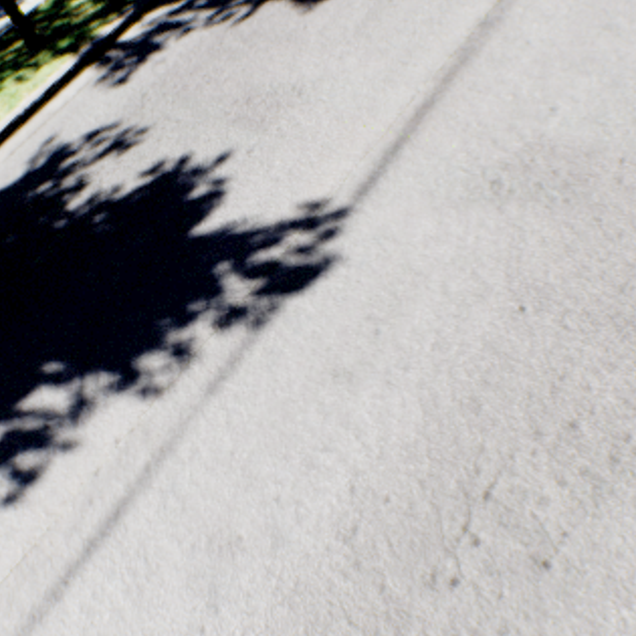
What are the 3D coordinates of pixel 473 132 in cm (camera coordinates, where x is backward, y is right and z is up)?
(-521, 115, 143)

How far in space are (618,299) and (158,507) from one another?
119 inches

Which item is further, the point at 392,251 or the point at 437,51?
the point at 437,51

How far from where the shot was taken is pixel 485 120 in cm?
525

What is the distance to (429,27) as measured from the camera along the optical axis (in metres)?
6.18

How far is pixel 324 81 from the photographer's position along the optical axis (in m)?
6.13

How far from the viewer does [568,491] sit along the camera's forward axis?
11.5 feet

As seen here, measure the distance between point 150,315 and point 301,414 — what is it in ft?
5.21

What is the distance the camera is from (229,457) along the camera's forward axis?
4.03 m

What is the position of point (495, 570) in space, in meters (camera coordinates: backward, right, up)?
(-3.34, 0.85, -1.25)

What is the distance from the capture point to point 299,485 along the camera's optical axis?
12.5 ft

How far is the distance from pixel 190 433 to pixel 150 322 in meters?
1.10

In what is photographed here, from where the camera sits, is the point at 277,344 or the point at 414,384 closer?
the point at 414,384

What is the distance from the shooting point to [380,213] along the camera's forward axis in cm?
495

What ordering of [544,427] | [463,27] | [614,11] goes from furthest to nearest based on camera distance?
[463,27], [614,11], [544,427]

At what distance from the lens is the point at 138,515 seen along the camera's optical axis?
393 cm

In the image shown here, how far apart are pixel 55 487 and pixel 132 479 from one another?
1.92 feet

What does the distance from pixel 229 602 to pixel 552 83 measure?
4442 mm

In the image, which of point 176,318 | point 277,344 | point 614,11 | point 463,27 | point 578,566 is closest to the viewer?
point 578,566

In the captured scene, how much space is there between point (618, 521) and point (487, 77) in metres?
3.67

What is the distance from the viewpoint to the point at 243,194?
18.0ft

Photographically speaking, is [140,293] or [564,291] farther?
[140,293]

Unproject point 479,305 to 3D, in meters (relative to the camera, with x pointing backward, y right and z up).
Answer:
(-4.26, 0.98, 0.08)
